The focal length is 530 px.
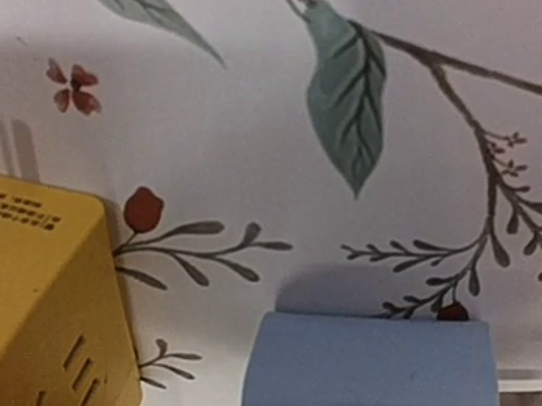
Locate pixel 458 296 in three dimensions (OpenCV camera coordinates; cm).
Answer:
(3.4, 1.7, 9.2)

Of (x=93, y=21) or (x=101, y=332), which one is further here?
(x=101, y=332)

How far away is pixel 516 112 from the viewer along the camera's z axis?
0.070m

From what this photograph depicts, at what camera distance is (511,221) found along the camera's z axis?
8.1 cm

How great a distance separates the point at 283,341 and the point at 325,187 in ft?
0.096

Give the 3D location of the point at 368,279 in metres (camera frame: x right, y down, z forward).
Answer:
(0.017, 0.014, 0.094)

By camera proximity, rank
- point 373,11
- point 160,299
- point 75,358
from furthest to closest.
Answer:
point 160,299
point 75,358
point 373,11

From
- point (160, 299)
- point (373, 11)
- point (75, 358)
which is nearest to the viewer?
point (373, 11)

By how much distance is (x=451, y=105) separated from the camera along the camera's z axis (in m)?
0.072

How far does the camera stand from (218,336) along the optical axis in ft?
0.369

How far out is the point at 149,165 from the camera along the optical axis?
0.091m

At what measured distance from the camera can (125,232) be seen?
0.101m

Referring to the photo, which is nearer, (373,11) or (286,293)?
(373,11)

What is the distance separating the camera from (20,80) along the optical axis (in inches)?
3.45

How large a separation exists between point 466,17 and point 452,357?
0.056 metres

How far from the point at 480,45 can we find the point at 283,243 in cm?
4.7

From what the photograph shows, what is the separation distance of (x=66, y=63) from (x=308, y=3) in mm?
42

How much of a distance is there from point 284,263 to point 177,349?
0.132 feet

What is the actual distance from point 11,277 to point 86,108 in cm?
3.1

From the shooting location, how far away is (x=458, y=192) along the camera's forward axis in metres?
0.080

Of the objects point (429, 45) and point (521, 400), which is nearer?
point (429, 45)

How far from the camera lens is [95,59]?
8.2cm

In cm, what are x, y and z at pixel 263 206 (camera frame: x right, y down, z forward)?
(-0.1, 0.1, 9.0)
